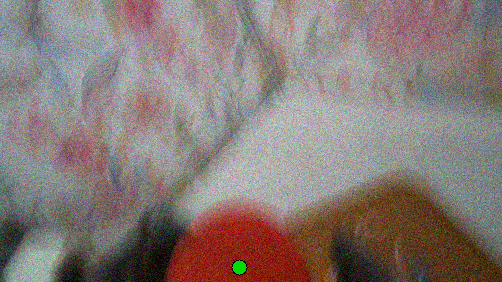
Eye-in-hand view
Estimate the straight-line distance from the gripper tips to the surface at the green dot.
0.017 m
